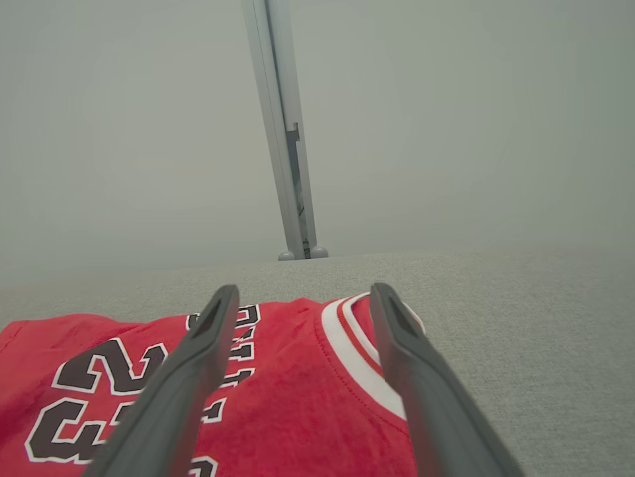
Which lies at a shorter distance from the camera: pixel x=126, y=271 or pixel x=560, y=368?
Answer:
When pixel x=126, y=271 and pixel x=560, y=368 are compared by distance to the camera, the closer is pixel x=560, y=368.
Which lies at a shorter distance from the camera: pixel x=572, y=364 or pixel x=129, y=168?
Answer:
When pixel x=572, y=364 and pixel x=129, y=168 are compared by distance to the camera, the closer is pixel x=572, y=364.
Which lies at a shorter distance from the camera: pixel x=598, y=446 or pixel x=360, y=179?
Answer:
When pixel x=598, y=446 and pixel x=360, y=179 are compared by distance to the camera, the closer is pixel x=598, y=446.
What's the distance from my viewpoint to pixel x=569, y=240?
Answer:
Pixel x=569, y=240 appears at a camera distance of 68.4 cm.
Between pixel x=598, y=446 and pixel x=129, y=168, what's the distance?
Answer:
The straight-line distance between pixel x=598, y=446 and pixel x=129, y=168 is 75.2 cm.
